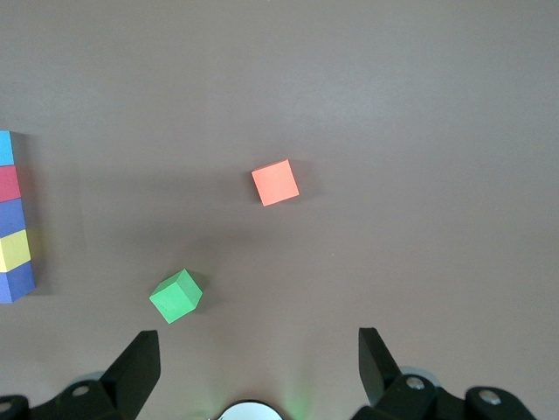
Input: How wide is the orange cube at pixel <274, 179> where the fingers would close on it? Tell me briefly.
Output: Around 6.1 cm, I'd say.
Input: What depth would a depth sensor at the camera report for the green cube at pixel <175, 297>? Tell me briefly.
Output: It's 59.8 cm away.
